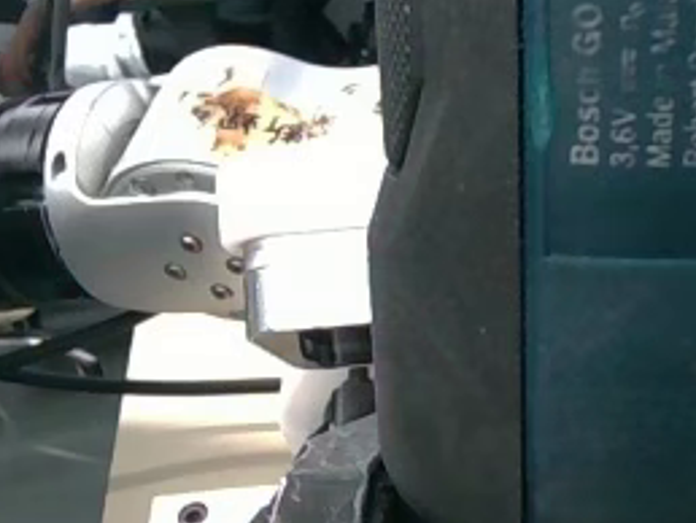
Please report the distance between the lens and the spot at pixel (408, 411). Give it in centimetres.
7.0 centimetres
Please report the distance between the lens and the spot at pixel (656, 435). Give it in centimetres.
6.1 centimetres
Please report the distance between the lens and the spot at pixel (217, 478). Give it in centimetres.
34.1 centimetres
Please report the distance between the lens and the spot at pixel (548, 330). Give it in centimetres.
6.1 centimetres
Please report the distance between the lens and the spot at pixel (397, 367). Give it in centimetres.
7.0 centimetres
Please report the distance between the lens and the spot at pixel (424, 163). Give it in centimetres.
6.5 centimetres
